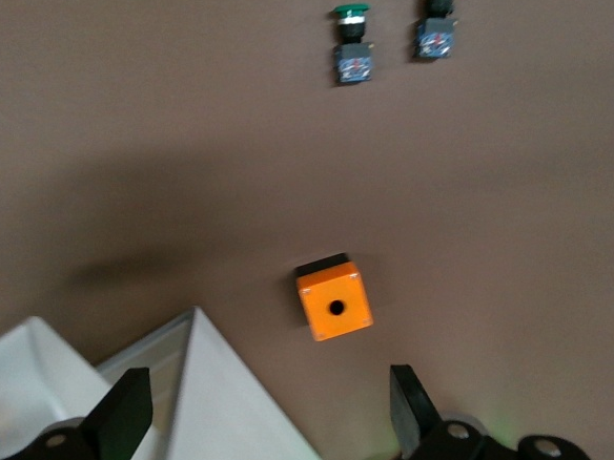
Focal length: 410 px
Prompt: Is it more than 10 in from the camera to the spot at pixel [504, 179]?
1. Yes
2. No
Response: 1. Yes

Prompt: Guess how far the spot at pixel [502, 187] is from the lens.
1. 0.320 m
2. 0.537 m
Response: 2. 0.537 m

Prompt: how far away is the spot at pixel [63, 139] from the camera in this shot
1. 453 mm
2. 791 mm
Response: 1. 453 mm

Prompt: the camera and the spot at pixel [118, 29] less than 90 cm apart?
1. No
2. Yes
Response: 2. Yes

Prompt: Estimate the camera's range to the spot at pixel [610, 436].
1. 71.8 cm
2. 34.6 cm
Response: 1. 71.8 cm

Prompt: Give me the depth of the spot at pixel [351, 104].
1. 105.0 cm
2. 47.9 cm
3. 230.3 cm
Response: 2. 47.9 cm

